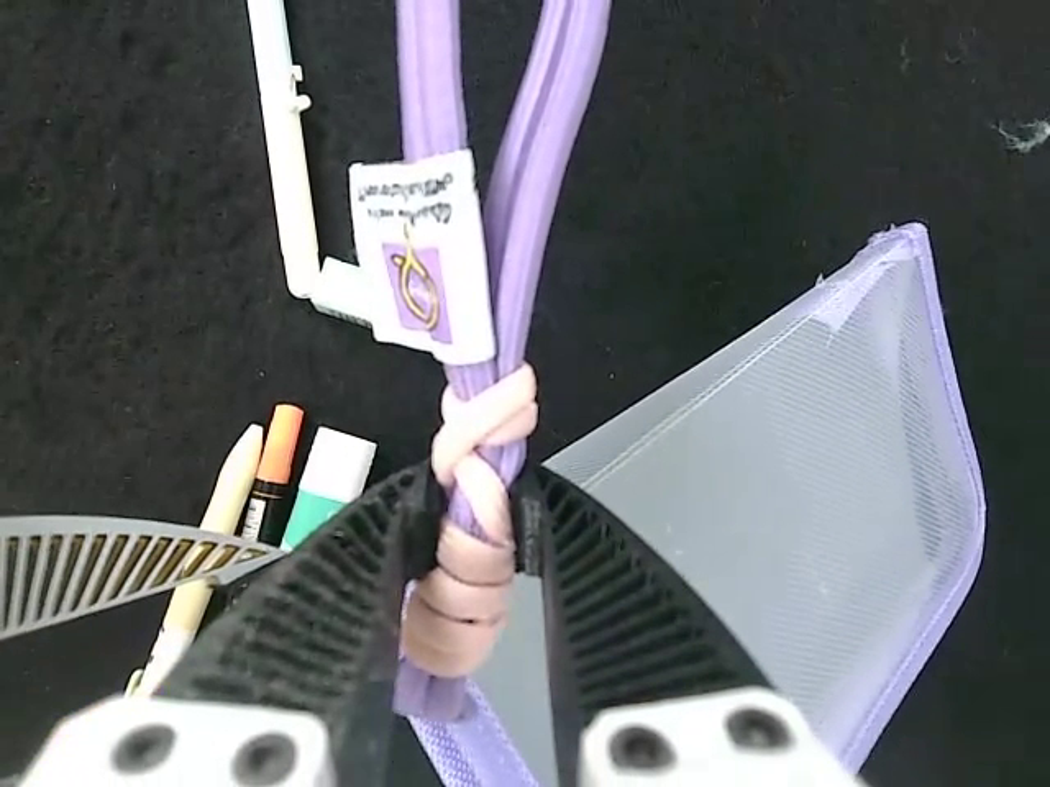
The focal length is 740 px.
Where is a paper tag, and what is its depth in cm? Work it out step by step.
Position in the image: (417, 212)
Endpoints: (409, 164), (433, 354)
Apparent size = sqrt((433 - 409)^2 + (354 - 164)^2) = 192 px
Actual size: about 2.7 cm
Depth = focal length * actual size / apparent size = 740 * 2.7 / 192 = 10.4 cm
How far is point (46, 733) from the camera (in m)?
0.238
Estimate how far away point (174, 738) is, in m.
0.071
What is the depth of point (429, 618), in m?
0.126
